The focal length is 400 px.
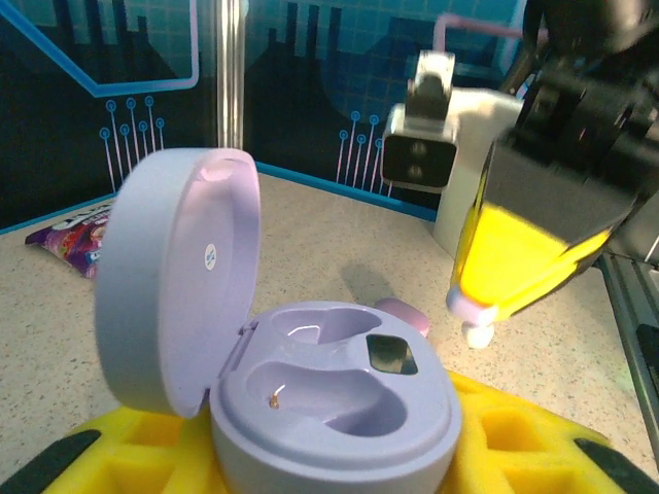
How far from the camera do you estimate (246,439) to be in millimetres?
52

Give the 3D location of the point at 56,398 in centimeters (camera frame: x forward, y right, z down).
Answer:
(29.9, -20.6, 11.5)

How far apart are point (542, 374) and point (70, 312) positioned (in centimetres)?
45.6

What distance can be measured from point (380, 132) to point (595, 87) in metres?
0.581

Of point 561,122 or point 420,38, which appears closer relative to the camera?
point 561,122

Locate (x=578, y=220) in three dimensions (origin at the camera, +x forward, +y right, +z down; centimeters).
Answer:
(15.4, 9.6, -1.0)

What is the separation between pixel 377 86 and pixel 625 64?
0.524 m

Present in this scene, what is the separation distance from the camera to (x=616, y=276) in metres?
0.567

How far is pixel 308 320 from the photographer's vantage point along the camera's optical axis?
91 mm

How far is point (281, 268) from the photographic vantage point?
49.4cm

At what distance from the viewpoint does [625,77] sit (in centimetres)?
20.8

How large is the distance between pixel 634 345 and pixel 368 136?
0.513m

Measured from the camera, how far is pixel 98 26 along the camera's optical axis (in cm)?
56.1

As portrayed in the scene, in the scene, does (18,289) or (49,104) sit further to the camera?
(49,104)

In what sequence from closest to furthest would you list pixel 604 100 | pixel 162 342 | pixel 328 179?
pixel 162 342 → pixel 604 100 → pixel 328 179

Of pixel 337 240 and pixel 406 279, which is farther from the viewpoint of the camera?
pixel 337 240

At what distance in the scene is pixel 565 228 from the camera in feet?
0.498

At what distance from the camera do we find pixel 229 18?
2.446 ft

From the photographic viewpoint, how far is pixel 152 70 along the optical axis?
0.662 m

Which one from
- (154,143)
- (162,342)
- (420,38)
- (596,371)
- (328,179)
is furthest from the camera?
(328,179)

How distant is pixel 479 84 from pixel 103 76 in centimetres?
57.4

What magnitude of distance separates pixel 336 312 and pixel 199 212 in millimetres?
40

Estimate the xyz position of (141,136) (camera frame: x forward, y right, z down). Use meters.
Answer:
(0.679, -0.320, -0.188)
